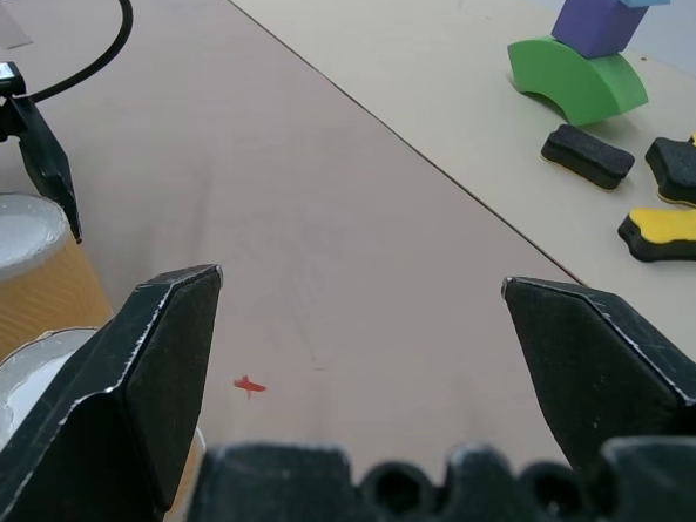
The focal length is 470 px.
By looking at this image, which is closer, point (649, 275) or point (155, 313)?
point (155, 313)

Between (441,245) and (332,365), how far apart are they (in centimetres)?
12.1

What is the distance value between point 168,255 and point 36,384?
15.6 centimetres

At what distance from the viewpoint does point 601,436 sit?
7.1cm

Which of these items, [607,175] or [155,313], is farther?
[607,175]

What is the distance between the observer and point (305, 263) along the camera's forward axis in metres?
0.298

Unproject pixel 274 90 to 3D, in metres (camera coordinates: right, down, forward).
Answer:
(-0.070, -0.162, 0.439)

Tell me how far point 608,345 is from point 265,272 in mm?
237

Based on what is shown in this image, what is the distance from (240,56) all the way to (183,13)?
13.0 cm

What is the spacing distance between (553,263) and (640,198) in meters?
0.117

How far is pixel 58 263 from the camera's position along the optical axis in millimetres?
191

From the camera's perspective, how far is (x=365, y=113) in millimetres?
429

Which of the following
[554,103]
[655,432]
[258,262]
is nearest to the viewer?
[655,432]

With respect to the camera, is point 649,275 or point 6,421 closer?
point 6,421

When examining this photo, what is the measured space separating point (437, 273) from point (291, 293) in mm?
95

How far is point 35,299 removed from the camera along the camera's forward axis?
0.187 meters

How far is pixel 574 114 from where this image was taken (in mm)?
427

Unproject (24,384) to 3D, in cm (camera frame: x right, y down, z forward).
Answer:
(-10.0, 3.8, 14.0)

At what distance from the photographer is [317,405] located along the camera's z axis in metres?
0.235

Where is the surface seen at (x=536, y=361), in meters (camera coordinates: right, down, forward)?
(0.036, 0.019, 0.091)

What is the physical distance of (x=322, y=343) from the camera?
0.260 m

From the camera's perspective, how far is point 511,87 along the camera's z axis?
480 mm

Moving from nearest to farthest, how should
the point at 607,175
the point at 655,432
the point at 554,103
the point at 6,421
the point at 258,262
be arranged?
the point at 655,432, the point at 6,421, the point at 258,262, the point at 607,175, the point at 554,103
